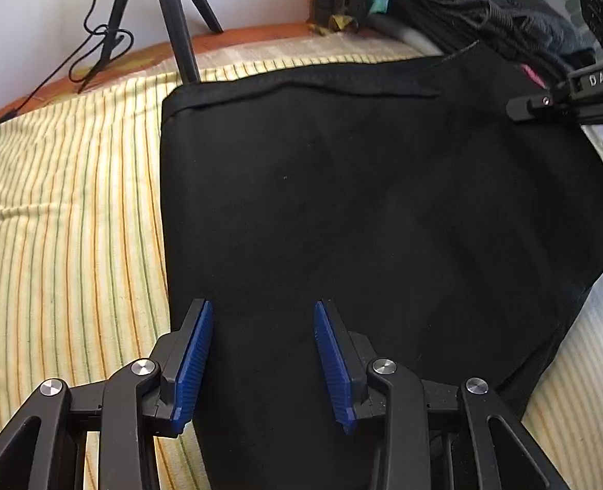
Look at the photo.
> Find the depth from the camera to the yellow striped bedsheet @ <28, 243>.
It's about 14.0 cm away.
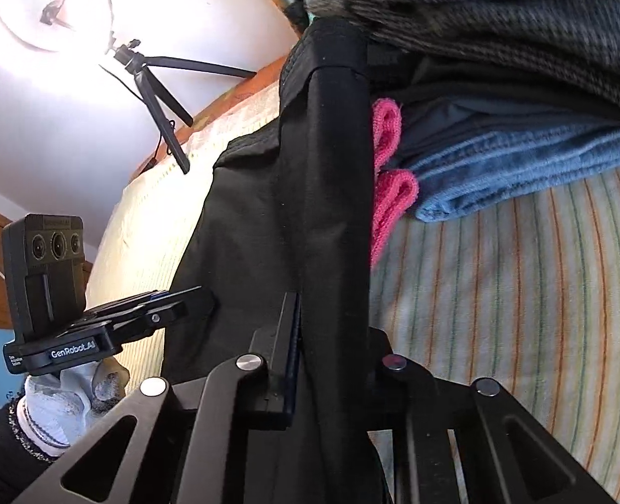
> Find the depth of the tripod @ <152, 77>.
It's about 34.7 cm away.
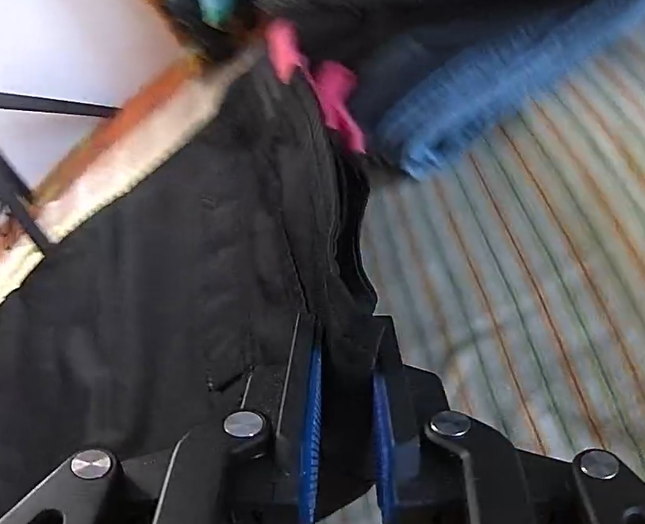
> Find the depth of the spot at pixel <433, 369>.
It's about 16.9 cm away.
